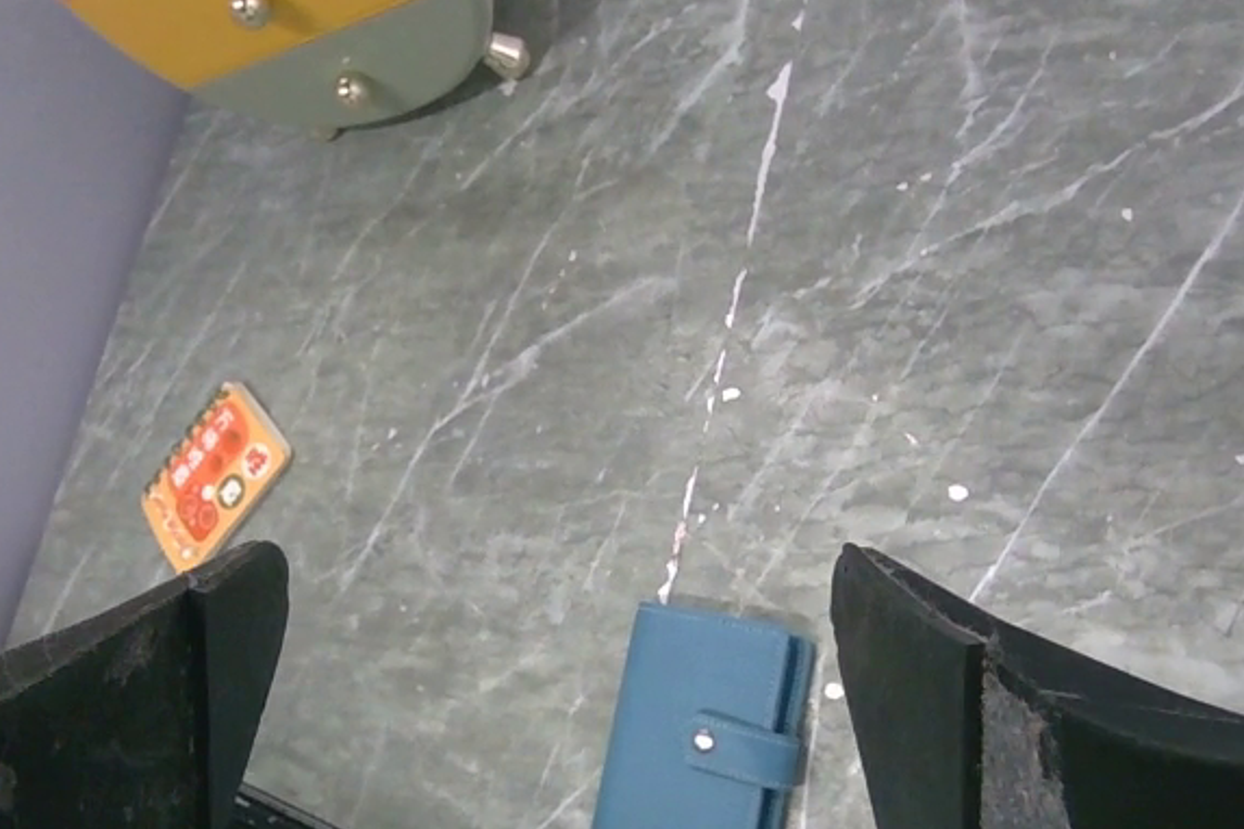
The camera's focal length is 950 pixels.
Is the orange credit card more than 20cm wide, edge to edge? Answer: Nope.
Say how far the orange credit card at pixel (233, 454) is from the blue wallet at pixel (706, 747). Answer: ~36.5cm.
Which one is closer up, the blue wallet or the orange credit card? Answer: The blue wallet.
